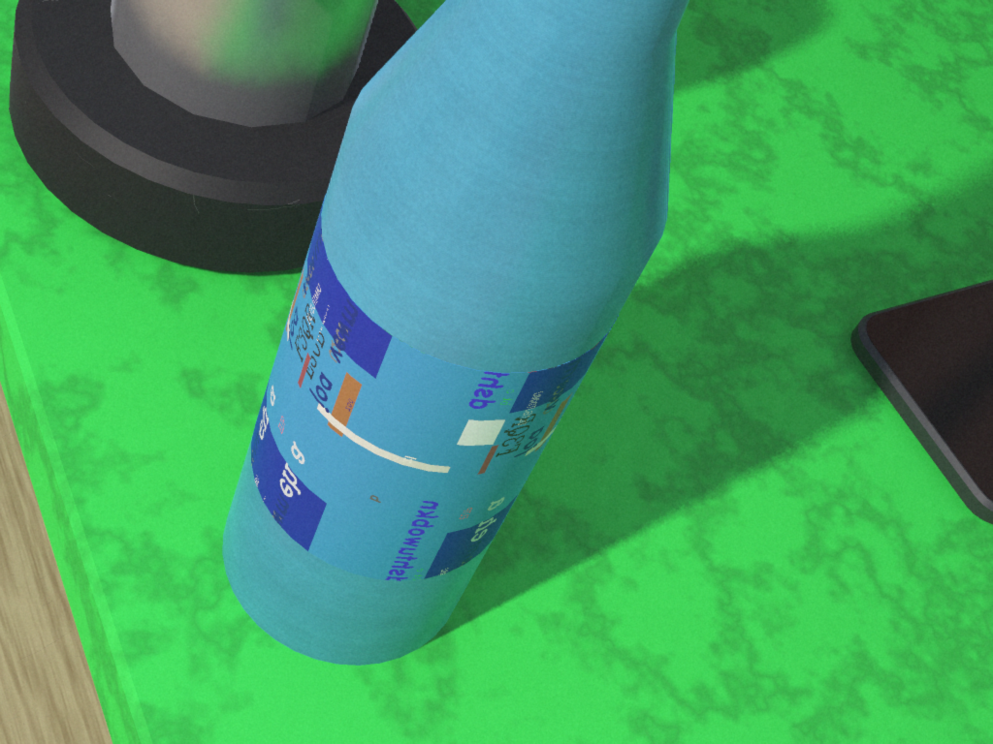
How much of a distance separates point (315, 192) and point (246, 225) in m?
0.020

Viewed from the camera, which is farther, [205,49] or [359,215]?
[205,49]

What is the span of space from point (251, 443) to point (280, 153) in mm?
98

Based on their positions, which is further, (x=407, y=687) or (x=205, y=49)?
(x=205, y=49)

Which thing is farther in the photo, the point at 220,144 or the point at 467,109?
the point at 220,144

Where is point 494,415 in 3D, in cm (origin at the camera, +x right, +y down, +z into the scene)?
(0.0, 0.8, 29.1)

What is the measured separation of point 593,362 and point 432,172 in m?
0.197

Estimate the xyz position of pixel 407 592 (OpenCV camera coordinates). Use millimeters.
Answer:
(-19, 48, 342)

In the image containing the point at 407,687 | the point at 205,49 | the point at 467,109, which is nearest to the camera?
the point at 467,109

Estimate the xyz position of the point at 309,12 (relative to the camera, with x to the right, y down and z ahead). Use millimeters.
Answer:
(-46, -90, 388)

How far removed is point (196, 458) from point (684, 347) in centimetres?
15.2

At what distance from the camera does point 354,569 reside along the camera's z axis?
0.333m

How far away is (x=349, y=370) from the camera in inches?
11.44

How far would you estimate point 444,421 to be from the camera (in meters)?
0.291

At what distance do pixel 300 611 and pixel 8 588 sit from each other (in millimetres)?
779

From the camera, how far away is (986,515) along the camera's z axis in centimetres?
45.0

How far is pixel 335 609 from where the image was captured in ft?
1.136

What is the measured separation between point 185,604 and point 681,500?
139 millimetres

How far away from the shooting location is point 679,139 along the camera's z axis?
519 mm

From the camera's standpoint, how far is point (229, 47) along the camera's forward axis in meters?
0.393

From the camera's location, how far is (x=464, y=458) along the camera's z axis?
0.301 meters

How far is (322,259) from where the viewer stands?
287 millimetres

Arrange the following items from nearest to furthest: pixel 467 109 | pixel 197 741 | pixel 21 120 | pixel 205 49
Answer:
pixel 467 109
pixel 197 741
pixel 205 49
pixel 21 120
